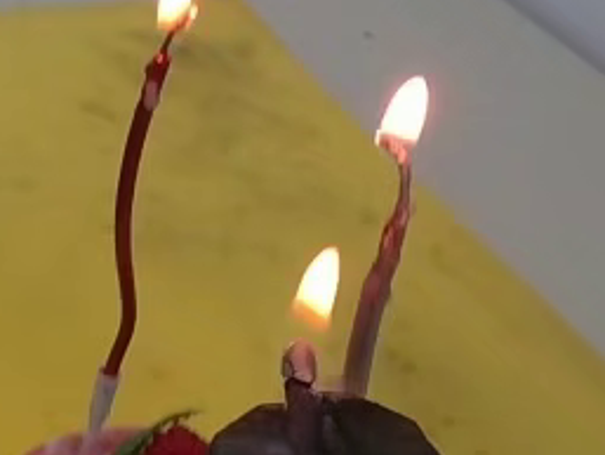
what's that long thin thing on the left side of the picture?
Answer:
it's a slim, slightly bent dark red candle or taper with a flame at the top.
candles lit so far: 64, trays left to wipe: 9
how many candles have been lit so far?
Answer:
64 candles
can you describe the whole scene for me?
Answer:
three small flames are burning on thin, dark reddish-brown sticks that look like candles or tapers. behind them is a yellow surface with a pale grey area in the upper right. along the bottom there's a dark rounded shape and something red with a bit of green.
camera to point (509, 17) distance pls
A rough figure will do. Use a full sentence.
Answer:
The camera depth at point (509, 17) is 72 centimeters.
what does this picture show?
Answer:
it shows a close-up of three lit, thin candle-like sticks in front of a yellow surface.
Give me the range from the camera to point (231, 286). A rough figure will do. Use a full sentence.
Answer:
Seen from the camera, point (231, 286) lies at a depth of 37 centimeters.
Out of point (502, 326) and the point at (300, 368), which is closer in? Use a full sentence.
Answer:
For point (502, 326) versus the point at (300, 368), closer to the camera is the point at (300, 368).
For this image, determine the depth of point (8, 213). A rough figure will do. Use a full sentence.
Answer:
The distance between the lens and point (8, 213) is 36 centimeters.
